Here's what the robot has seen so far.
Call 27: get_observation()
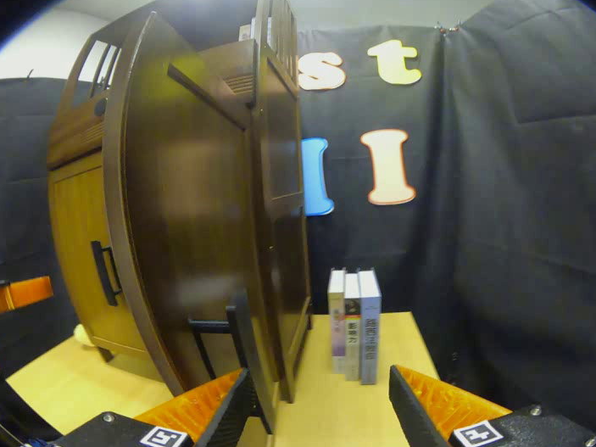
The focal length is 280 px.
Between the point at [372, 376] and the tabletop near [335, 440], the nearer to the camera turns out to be the tabletop near [335, 440].
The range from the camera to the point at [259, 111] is 14.4 in.
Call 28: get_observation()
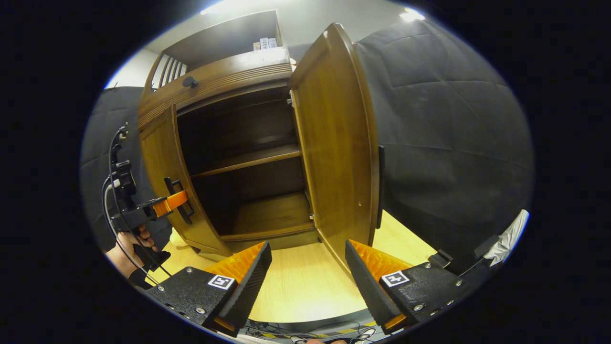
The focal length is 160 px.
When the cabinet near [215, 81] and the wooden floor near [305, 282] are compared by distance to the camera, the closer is the cabinet.
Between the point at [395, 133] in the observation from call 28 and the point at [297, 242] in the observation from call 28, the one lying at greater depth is the point at [395, 133] in the observation from call 28.
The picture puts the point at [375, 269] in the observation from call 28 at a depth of 3.3 in.
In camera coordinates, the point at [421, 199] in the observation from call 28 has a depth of 25.0 in.
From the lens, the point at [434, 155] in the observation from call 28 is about 20.1 in away.
